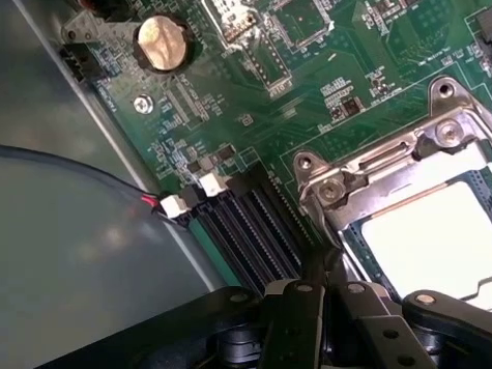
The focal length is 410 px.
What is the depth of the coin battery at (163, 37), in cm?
14.8
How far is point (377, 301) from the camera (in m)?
0.106
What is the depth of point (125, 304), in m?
0.140
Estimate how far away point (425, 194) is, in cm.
14.3
